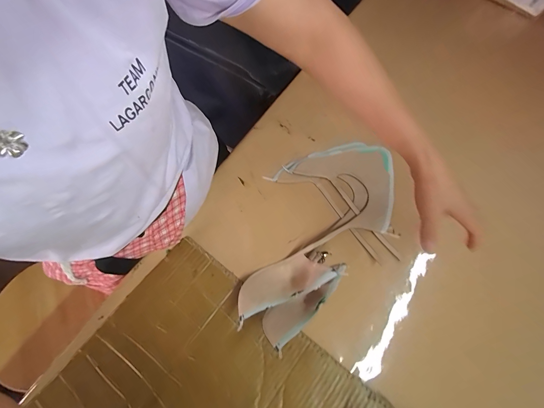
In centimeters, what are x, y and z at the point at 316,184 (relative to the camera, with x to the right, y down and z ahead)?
(8.7, -3.9, 51.7)

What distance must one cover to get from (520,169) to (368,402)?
28.28 inches

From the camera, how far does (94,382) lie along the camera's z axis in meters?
0.402

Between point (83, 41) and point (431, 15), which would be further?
point (431, 15)

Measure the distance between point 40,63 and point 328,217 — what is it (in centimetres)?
43.6

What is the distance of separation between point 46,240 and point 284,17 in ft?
1.018

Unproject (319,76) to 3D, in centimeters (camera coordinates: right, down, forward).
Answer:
(6.0, -16.2, 33.1)

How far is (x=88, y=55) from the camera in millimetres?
159

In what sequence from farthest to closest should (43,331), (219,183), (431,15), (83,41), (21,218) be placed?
1. (431,15)
2. (43,331)
3. (219,183)
4. (21,218)
5. (83,41)

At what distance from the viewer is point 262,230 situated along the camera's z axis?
19.21 inches

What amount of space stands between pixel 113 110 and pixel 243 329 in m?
0.369

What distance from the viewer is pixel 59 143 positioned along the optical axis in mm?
176

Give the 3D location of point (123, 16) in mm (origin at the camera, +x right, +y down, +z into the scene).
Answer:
(-93, -118, 164)

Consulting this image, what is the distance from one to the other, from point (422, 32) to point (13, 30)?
1.100 metres

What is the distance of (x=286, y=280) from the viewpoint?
1.448ft

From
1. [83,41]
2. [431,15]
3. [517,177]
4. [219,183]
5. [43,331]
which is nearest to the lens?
[83,41]

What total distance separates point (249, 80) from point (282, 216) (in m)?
0.364

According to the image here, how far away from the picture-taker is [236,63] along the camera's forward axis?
63.2 cm

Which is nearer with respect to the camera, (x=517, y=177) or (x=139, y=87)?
(x=139, y=87)

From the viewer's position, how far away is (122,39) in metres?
0.172

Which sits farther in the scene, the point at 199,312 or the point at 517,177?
the point at 517,177

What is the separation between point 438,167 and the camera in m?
0.304

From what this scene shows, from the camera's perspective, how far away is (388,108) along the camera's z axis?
1.017 ft
